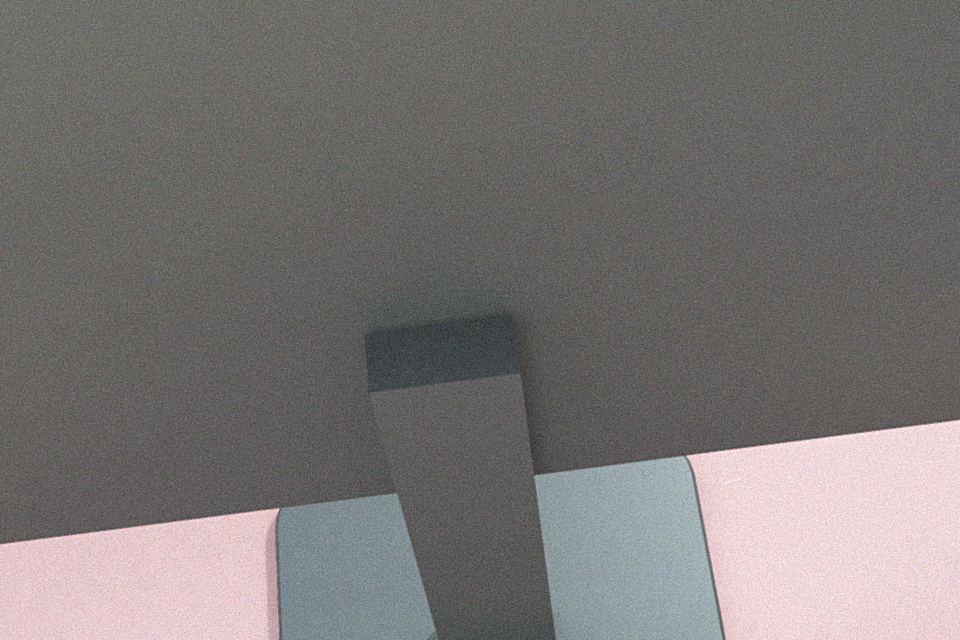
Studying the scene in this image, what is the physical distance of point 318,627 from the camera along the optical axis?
0.864m

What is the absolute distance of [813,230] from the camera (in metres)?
0.608

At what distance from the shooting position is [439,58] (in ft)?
1.686

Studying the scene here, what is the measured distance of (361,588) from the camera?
2.865 ft

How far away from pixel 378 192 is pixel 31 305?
0.132 meters

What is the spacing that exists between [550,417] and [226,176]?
205 mm

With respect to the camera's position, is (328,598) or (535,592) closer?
(535,592)

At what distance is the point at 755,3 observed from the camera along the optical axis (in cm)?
50.7

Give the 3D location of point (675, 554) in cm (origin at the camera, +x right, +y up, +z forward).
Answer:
(9.8, -11.8, 86.8)

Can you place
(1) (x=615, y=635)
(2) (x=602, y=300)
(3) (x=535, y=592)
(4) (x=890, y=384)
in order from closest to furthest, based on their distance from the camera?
(2) (x=602, y=300), (4) (x=890, y=384), (3) (x=535, y=592), (1) (x=615, y=635)

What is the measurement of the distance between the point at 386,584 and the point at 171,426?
22.9 centimetres

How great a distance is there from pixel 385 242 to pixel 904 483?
1.334ft

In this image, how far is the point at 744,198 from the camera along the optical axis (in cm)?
58.8

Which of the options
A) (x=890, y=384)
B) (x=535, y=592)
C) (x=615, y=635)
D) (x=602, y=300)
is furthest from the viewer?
(x=615, y=635)

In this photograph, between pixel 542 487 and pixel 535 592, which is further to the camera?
pixel 542 487

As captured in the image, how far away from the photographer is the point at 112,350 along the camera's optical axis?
2.060 ft

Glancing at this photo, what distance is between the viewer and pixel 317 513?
898mm

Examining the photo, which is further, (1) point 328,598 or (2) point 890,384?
(1) point 328,598

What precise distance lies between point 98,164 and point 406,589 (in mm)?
388

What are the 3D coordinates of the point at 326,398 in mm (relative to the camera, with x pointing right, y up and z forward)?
(-60, -31, 671)

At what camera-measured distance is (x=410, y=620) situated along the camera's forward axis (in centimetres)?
86.1

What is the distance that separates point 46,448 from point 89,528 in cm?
7.2

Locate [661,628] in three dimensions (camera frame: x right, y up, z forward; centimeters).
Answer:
(8.9, -15.2, 84.7)
